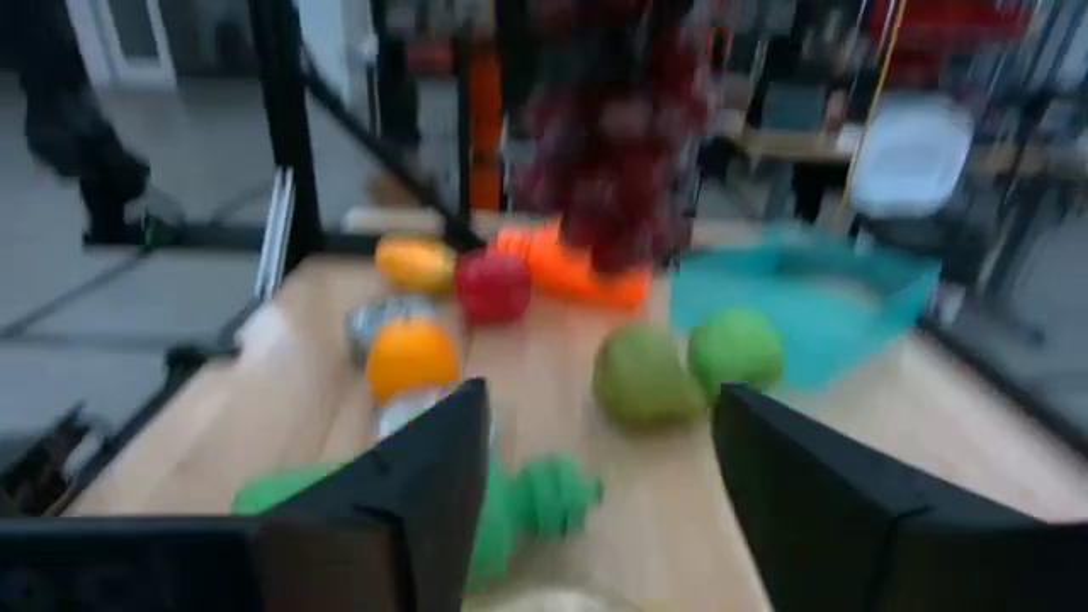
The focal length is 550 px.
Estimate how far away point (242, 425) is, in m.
0.410
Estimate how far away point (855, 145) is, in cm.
205.7
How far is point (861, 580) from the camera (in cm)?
6.3
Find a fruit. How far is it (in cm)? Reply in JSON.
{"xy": [648, 393], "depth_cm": 39.2}
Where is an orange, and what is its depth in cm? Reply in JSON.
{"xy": [413, 362], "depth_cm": 40.8}
